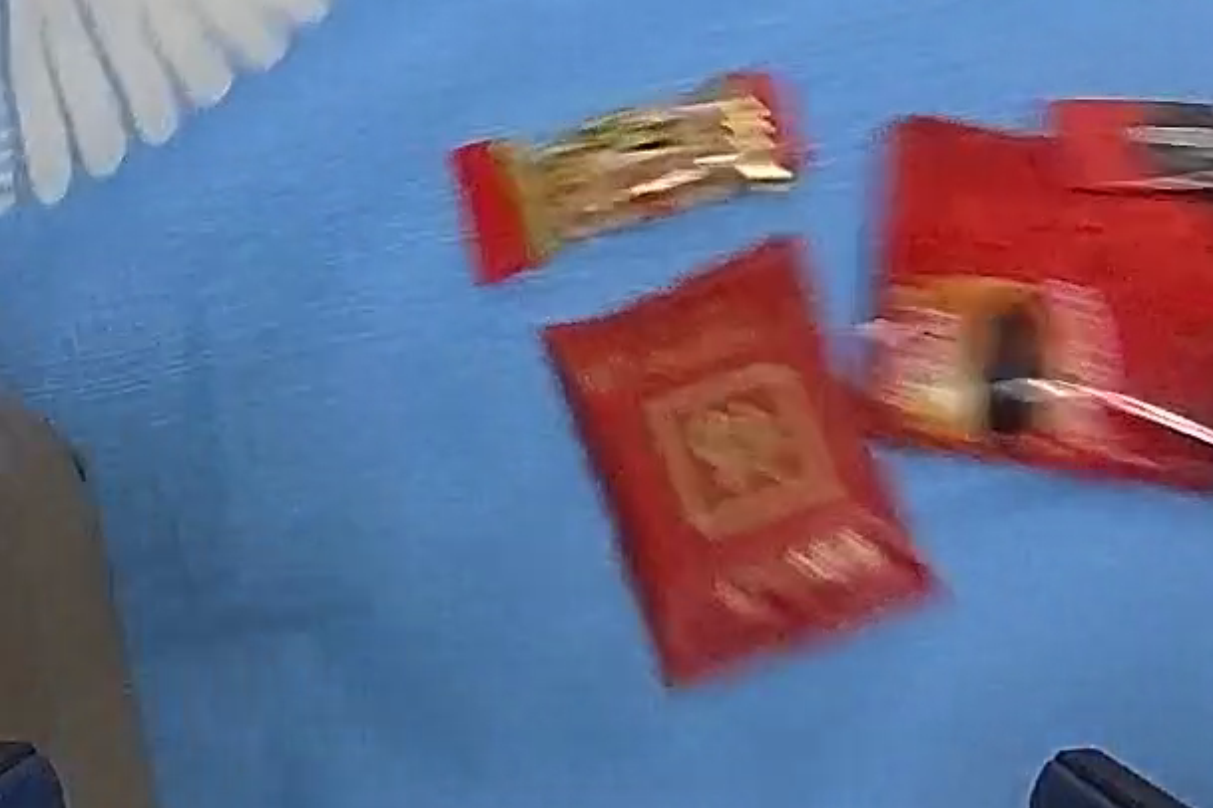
Q: If your gaze crosses the photo side to side and lands on the larger red packet at (1108, 329) later than the short red bar, which edge is it heading toward, left or right? Answer in JSON.
A: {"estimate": "right"}
Q: To tow the larger red packet at (1108, 329) closer to the centre of the photo, which side of it should the rope be tied to, left or right? Answer in JSON.
A: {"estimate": "left"}
